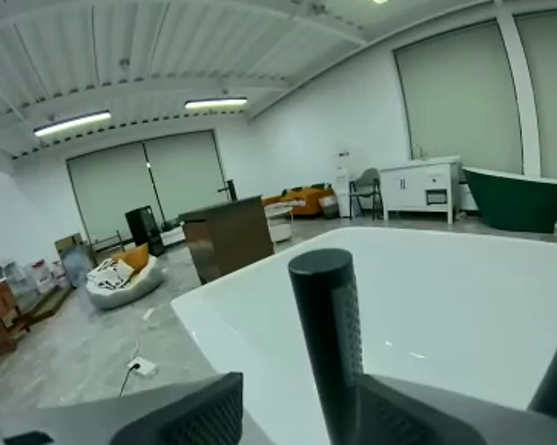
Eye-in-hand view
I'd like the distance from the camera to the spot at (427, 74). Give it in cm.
272.8 cm
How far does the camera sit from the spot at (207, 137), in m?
5.620 m
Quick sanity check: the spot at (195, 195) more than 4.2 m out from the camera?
yes
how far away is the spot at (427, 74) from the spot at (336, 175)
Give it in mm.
2163 mm
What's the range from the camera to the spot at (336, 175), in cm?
409.5 cm
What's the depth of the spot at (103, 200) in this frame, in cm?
446.3 cm
